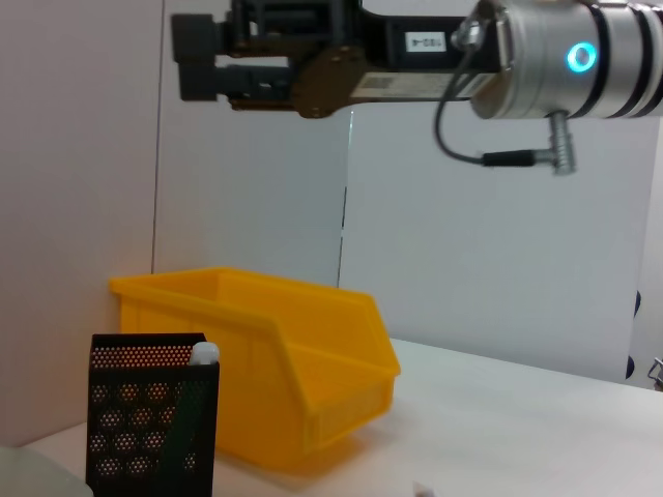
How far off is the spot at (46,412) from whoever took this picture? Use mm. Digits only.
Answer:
507
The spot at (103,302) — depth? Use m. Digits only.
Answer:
0.544
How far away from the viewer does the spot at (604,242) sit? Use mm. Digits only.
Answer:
812
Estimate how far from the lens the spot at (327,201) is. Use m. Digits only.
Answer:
0.902
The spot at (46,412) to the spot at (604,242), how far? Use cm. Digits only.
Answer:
66.8
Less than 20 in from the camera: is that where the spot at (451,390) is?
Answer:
no
